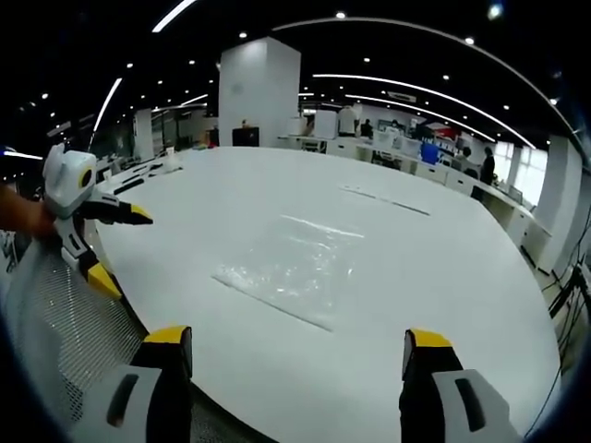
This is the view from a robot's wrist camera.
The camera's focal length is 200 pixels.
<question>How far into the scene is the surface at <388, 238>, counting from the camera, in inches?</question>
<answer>Its depth is about 13.9in.</answer>
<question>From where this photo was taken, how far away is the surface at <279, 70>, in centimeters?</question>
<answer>The depth is 227.0cm.</answer>
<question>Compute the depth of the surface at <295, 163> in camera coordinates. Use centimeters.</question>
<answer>84.7cm, roughly.</answer>
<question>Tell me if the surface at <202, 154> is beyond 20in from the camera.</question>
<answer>yep</answer>
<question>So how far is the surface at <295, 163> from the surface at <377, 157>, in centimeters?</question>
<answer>Looks like 396.0cm.</answer>
